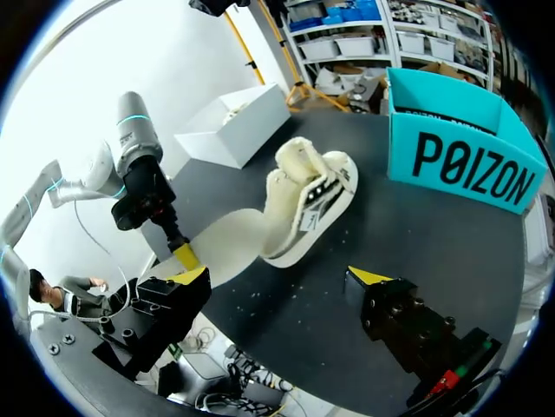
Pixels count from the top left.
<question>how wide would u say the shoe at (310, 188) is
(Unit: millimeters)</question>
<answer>127 millimeters</answer>
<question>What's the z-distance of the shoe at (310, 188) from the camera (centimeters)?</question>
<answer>25.8 centimeters</answer>
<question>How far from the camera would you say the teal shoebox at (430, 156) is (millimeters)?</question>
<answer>223 millimeters</answer>
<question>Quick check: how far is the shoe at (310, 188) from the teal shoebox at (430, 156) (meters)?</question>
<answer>0.223 meters</answer>
